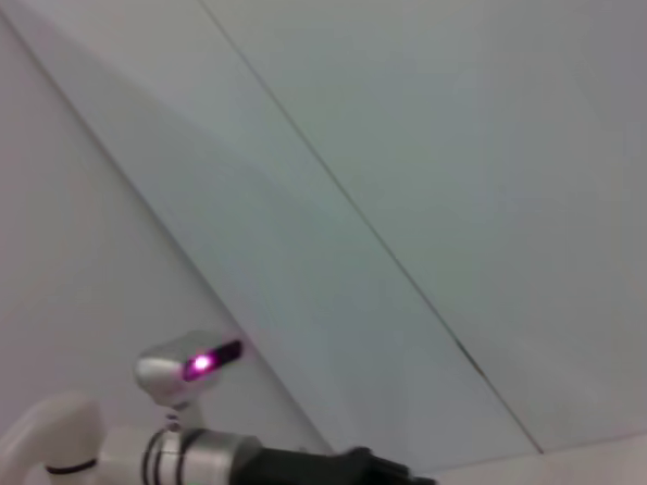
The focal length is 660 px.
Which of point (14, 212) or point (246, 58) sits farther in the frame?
point (14, 212)

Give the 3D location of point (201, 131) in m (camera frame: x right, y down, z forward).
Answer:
(-0.149, -0.137, 0.812)

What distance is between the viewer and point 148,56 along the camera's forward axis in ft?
2.619

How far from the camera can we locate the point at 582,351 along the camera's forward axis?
2.074 ft

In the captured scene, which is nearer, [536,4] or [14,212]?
[536,4]

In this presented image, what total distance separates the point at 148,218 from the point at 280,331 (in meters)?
0.263

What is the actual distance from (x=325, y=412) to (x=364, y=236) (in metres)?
0.345

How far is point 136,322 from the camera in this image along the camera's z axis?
956mm

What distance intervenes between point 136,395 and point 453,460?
44.8 centimetres

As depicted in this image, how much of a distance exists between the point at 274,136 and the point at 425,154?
0.643ft

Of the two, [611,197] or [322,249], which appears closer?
[611,197]

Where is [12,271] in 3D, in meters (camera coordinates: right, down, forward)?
(-0.419, 0.039, 0.902)

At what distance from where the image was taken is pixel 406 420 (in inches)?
33.50

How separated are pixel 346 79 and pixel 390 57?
0.194 ft

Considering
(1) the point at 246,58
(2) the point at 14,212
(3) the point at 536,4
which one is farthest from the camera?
(2) the point at 14,212

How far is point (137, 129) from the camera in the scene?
89.3 centimetres

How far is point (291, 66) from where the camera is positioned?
67.0cm

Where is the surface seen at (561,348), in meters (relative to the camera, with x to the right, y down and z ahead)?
(0.233, 0.104, 0.644)

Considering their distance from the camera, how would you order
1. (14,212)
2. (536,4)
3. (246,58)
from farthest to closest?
1. (14,212)
2. (246,58)
3. (536,4)

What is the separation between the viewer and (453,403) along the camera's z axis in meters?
0.782

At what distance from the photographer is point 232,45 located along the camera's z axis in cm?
70.7

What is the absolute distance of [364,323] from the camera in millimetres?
806

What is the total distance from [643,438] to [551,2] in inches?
15.86
